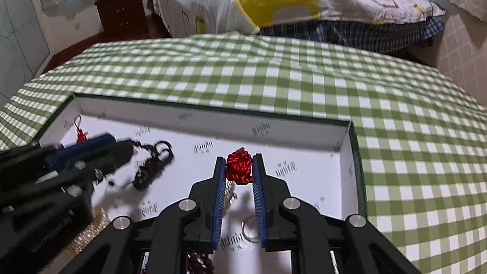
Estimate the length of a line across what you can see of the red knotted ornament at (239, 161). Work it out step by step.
Actual size ≈ 2.1 cm
Edges: (239, 147), (239, 184)
Apparent size = 184 − 147 = 37 px
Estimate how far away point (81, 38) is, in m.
1.857
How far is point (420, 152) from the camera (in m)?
0.164
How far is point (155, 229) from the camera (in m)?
0.062
